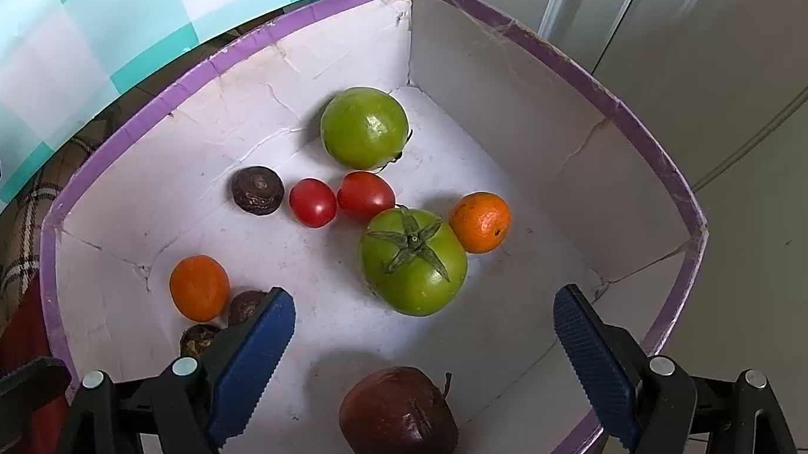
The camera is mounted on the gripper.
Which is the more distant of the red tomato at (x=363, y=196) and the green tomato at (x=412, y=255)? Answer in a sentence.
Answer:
Of the two, the red tomato at (x=363, y=196) and the green tomato at (x=412, y=255), the farther is the red tomato.
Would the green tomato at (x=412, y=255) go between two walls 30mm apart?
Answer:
no
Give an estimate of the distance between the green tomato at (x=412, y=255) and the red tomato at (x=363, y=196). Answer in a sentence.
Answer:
In the real scene, the green tomato at (x=412, y=255) and the red tomato at (x=363, y=196) are separated by 59mm, point to point.
